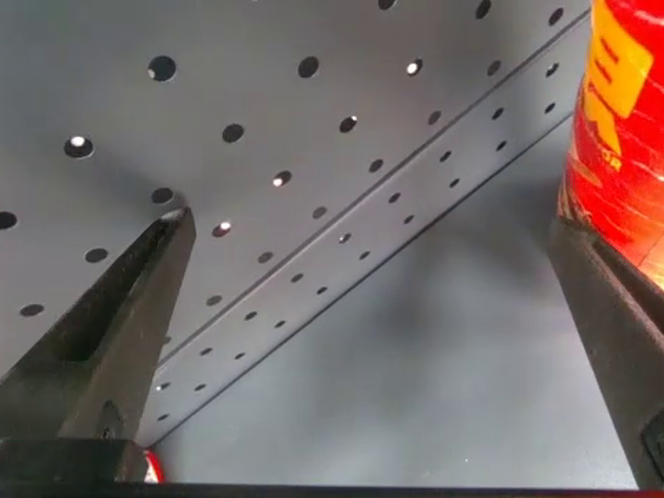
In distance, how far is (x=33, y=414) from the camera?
67mm

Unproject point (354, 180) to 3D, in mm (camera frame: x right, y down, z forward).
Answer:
(8, -23, 155)

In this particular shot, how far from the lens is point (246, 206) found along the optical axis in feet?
0.441

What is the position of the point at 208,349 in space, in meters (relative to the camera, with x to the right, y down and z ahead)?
(-0.051, 0.041, 0.186)

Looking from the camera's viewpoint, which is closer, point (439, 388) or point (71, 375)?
point (71, 375)

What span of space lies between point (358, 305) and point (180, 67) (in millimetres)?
135

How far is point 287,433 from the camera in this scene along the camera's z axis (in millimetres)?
198

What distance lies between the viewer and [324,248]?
17.6 cm

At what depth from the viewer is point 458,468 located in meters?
0.169

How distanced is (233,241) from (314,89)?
5.4cm

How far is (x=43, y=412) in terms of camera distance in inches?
2.66

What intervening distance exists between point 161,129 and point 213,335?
10.1 centimetres

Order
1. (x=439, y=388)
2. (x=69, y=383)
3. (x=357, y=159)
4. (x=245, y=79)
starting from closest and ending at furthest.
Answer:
(x=69, y=383)
(x=245, y=79)
(x=357, y=159)
(x=439, y=388)

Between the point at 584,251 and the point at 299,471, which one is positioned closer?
the point at 584,251

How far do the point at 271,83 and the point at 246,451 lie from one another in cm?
16.3

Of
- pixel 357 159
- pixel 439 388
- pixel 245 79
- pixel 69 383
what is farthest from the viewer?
pixel 439 388

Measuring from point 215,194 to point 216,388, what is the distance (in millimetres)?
124

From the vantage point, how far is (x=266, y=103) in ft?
0.360

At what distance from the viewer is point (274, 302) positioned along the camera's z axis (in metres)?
0.185

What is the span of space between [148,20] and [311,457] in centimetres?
17.1

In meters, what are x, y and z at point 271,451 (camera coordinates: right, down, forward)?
(-0.026, 0.089, 0.198)

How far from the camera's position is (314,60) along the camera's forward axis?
10.9 cm

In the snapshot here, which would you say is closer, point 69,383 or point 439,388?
point 69,383
